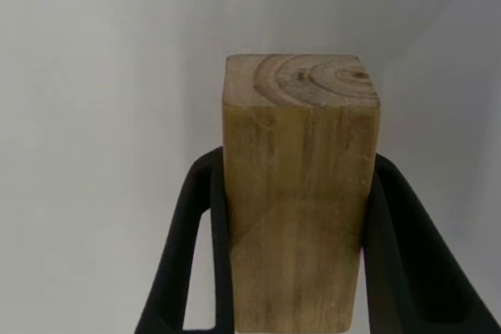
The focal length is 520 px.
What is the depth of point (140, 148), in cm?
15.5
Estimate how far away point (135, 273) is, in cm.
17.9
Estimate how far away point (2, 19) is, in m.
0.139
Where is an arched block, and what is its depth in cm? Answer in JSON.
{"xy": [300, 197], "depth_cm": 10.1}
